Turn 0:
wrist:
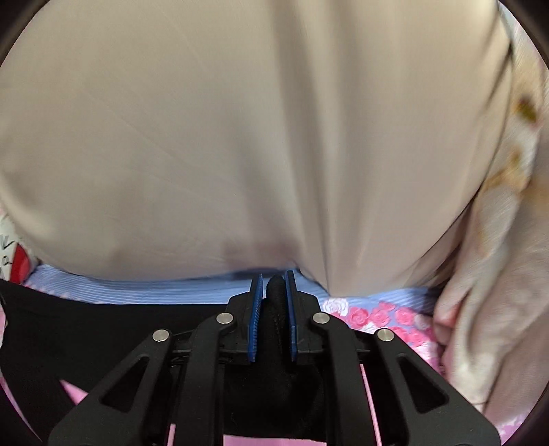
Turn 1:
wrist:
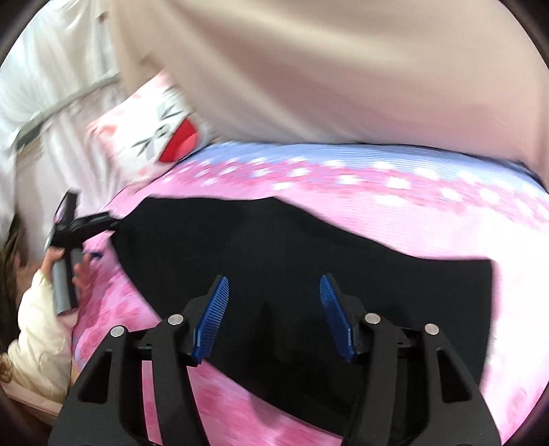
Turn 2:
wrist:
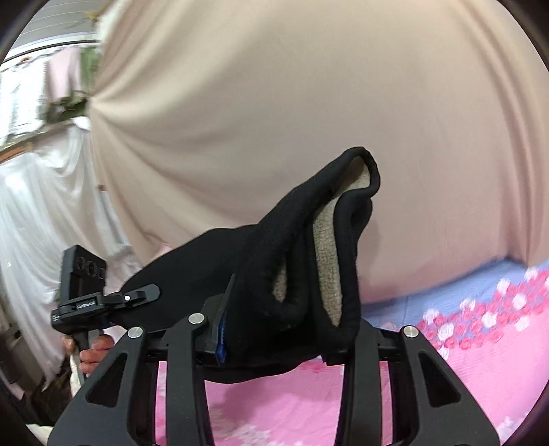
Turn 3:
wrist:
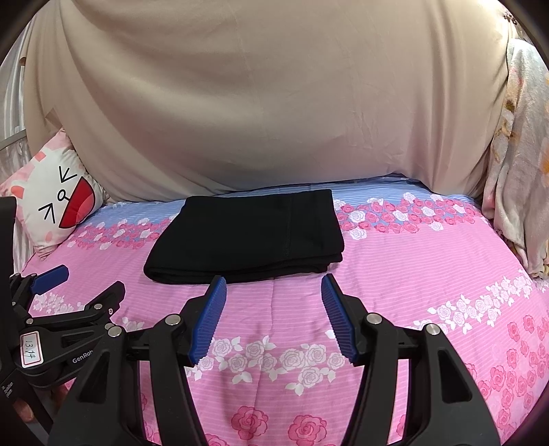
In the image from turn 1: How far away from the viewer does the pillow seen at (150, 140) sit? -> Roughly 0.563 metres.
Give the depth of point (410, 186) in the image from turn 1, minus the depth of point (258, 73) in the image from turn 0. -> 0.183 metres.
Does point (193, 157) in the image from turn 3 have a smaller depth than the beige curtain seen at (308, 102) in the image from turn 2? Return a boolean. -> False
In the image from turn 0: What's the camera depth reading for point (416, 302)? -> Roughly 0.271 metres.
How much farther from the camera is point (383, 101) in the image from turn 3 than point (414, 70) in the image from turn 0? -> 0.209 metres.
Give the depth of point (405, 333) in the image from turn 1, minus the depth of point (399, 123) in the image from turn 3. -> -0.284 metres.
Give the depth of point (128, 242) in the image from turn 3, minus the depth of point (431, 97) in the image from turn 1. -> 0.170 metres.
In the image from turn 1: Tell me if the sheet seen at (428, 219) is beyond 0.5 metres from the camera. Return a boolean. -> False
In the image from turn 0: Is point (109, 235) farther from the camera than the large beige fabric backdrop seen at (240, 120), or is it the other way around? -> Point (109, 235).
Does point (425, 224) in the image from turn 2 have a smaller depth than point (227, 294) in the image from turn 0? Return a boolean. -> True
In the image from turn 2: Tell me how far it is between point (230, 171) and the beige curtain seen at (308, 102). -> Roughly 0.177 metres.
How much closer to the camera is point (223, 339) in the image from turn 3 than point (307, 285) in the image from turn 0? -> 0.118 metres.
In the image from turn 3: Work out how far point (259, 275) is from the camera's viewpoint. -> Roughly 0.293 metres.
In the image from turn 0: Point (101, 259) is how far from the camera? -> Roughly 0.238 metres.
